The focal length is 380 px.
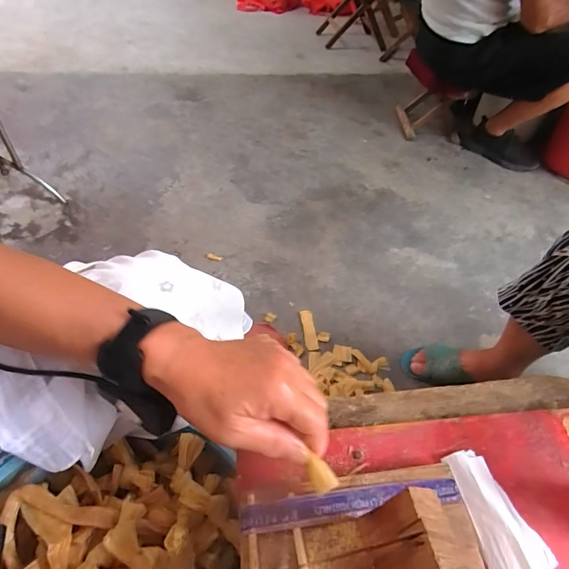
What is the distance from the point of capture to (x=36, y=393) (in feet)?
1.129

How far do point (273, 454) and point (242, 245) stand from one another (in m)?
0.828

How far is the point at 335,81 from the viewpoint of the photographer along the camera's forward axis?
5.985 feet

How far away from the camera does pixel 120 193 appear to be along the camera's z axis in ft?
3.946

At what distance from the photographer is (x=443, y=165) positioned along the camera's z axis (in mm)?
1368

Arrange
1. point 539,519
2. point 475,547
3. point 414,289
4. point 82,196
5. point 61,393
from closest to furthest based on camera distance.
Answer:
point 475,547 → point 539,519 → point 61,393 → point 414,289 → point 82,196

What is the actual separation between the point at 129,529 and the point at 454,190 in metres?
1.309

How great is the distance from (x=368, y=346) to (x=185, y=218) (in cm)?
64.8

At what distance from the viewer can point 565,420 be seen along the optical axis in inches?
14.05

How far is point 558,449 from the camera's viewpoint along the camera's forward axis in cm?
34.0

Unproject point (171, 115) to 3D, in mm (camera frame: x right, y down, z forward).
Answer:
(-485, -726, 1549)

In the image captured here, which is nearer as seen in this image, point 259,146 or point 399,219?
point 399,219

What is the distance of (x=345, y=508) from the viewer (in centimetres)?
27.9

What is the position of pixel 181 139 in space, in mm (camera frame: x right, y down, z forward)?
(-402, -572, 1419)

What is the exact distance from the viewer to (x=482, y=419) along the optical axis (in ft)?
1.144

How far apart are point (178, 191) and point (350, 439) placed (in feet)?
3.488

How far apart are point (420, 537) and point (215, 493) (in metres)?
0.215

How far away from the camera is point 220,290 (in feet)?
1.516

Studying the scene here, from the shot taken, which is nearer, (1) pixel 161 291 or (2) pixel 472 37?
(1) pixel 161 291

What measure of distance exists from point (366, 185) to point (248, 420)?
3.794 feet

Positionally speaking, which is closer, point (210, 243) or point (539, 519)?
point (539, 519)

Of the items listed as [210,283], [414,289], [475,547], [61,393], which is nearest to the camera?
[475,547]

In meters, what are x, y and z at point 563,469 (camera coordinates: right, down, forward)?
(0.231, 0.150, 0.331)
